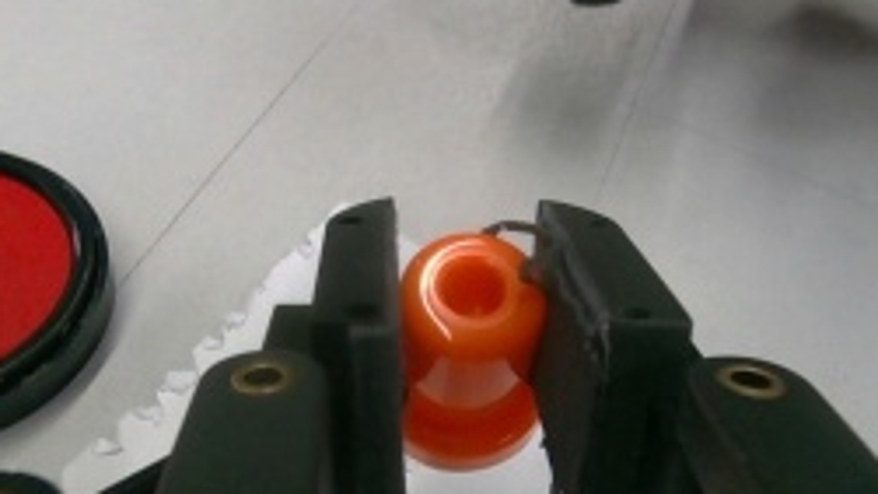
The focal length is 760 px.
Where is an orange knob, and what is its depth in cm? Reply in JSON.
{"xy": [470, 306], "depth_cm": 10.2}
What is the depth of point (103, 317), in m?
0.16
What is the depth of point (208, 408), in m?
0.07
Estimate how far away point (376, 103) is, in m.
0.22
